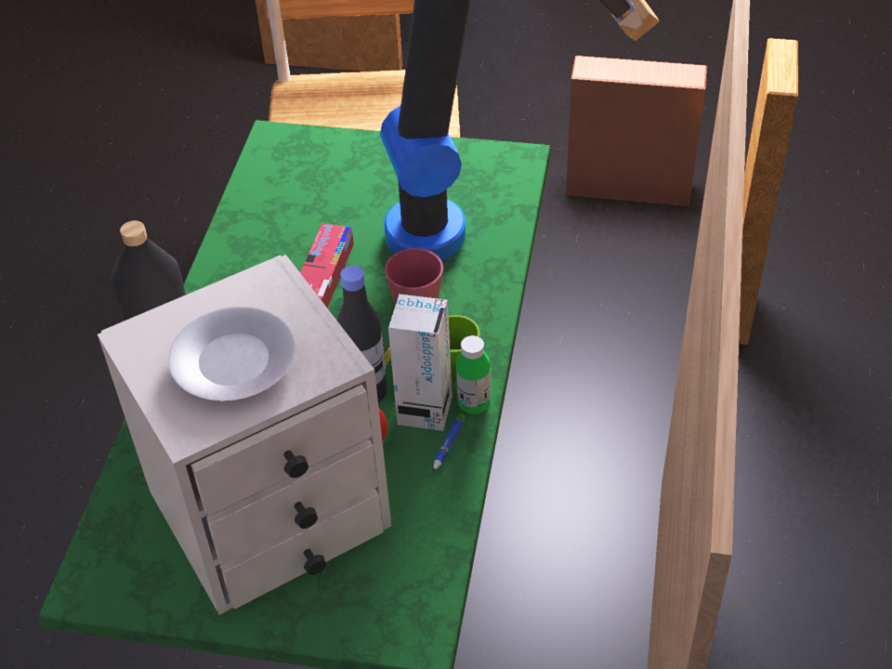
distance the point at <188, 362> to the cup located at <414, 273>: 54 cm
more distant: the plate located at <231, 353> or the marker located at <449, 440>: The marker
distant one of the cup located at <414, 273>, the point at <115, 72>: The point at <115, 72>
the box located at <421, 361> camera range: 170 cm
the point at <188, 362> distance from lens: 147 cm
depth margin the point at <198, 201> over the point at <375, 347>: 178 cm
viewer distance to the point at <286, 542>: 157 cm
